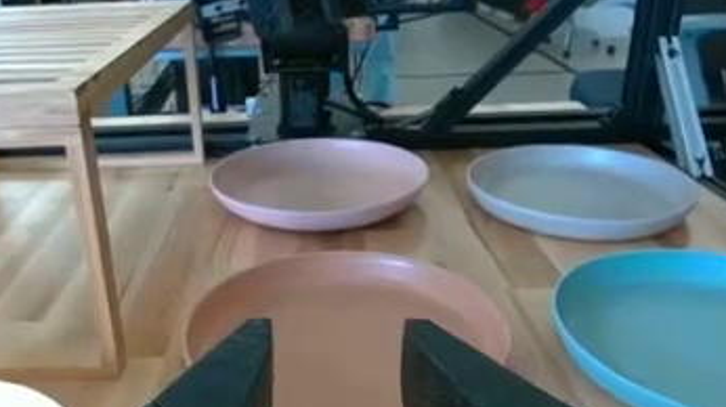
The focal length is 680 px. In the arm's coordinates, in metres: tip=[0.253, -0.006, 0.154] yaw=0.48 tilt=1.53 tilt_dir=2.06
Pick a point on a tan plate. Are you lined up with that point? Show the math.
Tan plate: pixel (343, 343)
Where the gripper would land, going straight down: below the picture
Offset right in the picture ≈ 0.016 m
Offset up in the picture ≈ 0.261 m
Picture right, in the arm's axes = (cos(yaw), sin(yaw)) = (cos(0.48), sin(0.48)) = (0.887, 0.462)
Picture up, in the arm's axes = (-sin(yaw), cos(yaw)) = (-0.462, 0.887)
Move = offset right * picture right + offset up * picture up = 0.016 * (0.887, 0.462) + 0.261 * (-0.462, 0.887) = (-0.106, 0.239) m
Goal = tip + move = (0.253, -0.006) + (-0.106, 0.239) = (0.147, 0.233) m
Length of the move = sqrt((-0.106)^2 + 0.239^2) = 0.261 m
Lined up (within 0.02 m)? 0.261 >= 0.02, so no
